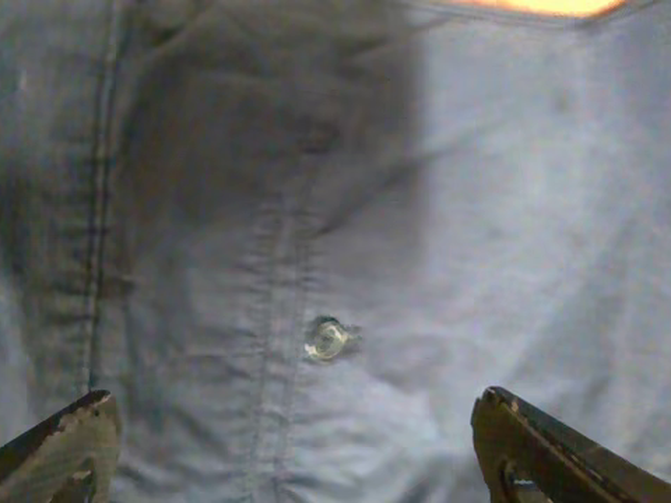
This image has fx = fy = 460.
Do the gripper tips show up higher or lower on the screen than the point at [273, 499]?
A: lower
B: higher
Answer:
B
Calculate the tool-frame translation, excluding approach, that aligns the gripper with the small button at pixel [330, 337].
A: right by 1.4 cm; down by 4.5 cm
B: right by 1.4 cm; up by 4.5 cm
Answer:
A
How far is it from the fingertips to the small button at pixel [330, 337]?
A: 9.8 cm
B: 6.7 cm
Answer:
A
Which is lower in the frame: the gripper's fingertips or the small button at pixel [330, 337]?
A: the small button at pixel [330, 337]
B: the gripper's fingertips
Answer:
B
